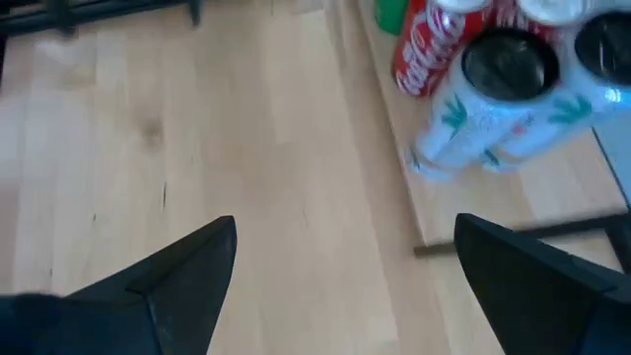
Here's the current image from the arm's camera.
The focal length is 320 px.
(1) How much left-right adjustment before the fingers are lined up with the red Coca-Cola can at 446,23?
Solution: 8.6 centimeters to the right
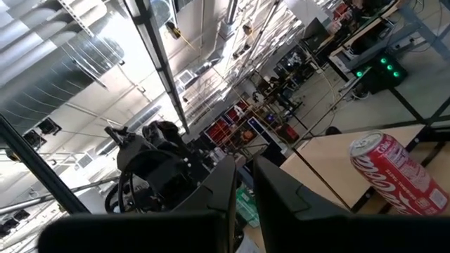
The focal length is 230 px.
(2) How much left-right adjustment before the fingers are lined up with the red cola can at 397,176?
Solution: 21.3 centimeters to the right
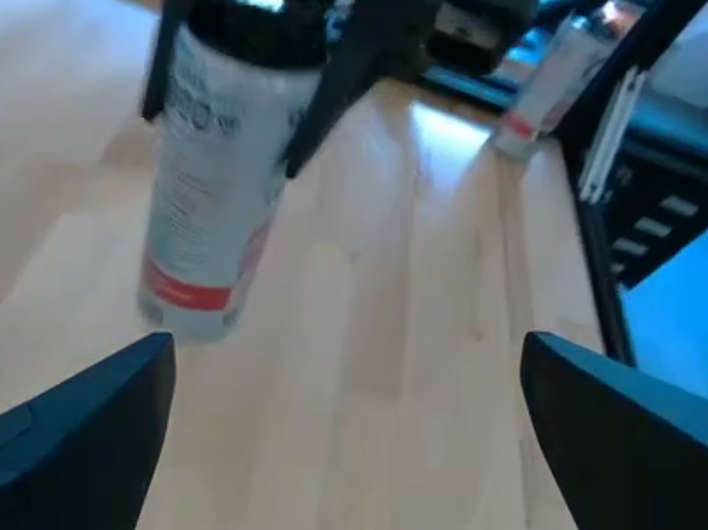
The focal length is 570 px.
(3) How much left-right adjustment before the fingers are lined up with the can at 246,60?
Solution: 2.6 centimeters to the left
